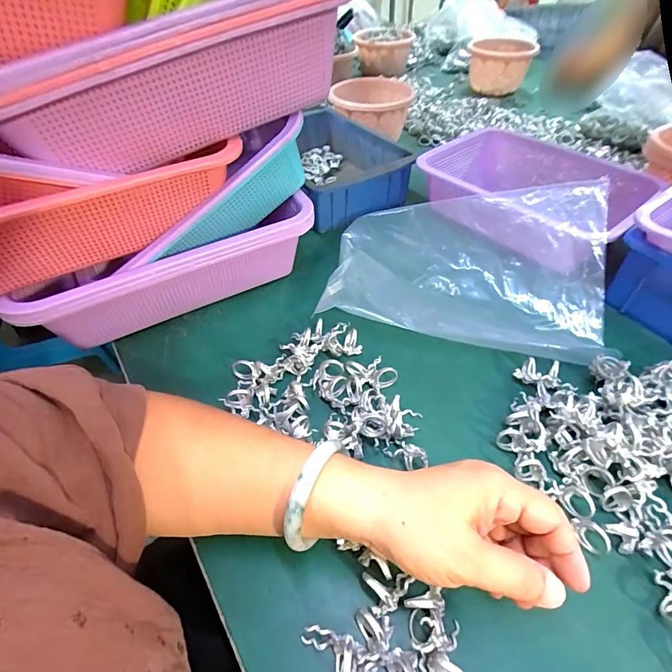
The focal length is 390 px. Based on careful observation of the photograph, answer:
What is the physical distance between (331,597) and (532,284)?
358mm

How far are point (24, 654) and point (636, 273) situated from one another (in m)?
0.52

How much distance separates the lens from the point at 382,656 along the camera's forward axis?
22.8cm

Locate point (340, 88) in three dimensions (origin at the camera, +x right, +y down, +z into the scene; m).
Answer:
(0.008, -0.447, 0.711)

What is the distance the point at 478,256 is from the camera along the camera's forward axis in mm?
459

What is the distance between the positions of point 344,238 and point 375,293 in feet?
0.35

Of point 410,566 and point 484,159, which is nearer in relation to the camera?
point 410,566

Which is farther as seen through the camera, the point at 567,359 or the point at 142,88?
the point at 567,359

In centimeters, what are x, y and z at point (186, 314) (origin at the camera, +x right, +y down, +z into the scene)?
(-16.5, -2.4, 43.6)

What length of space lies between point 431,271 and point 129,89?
336 millimetres

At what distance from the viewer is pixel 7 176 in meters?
0.26

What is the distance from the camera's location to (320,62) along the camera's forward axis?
0.35 m

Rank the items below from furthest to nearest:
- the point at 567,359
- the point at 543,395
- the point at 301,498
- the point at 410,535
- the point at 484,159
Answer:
the point at 484,159, the point at 567,359, the point at 543,395, the point at 301,498, the point at 410,535

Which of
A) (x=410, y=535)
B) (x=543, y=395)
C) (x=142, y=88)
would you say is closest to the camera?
(x=410, y=535)

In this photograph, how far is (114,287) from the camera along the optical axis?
33.9 centimetres

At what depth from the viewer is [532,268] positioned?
430 mm

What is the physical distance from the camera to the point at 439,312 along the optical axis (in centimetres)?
43.7

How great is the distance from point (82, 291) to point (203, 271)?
102mm

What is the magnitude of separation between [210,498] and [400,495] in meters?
0.12

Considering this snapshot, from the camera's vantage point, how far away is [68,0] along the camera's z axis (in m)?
0.22

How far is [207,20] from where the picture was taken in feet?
0.86

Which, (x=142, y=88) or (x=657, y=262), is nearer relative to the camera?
(x=142, y=88)

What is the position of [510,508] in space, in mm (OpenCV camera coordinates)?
(93, 92, 210)
